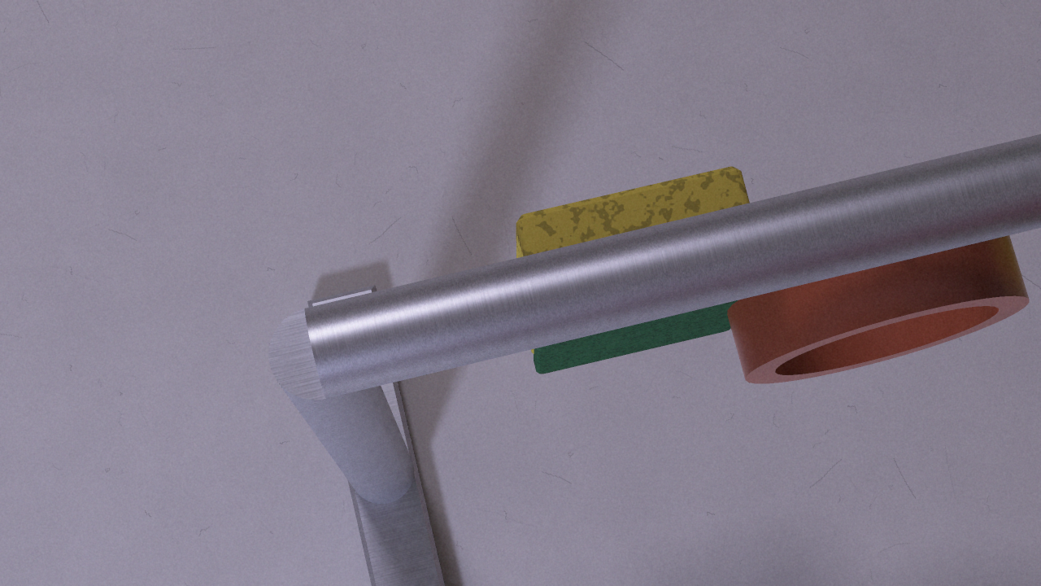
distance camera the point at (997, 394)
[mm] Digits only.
899
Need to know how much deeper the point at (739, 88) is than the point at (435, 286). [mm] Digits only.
333
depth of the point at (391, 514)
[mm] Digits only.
877
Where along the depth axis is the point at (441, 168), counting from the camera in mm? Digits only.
920
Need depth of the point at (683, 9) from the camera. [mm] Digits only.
935
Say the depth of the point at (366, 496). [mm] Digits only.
860
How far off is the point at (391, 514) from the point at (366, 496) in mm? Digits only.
21
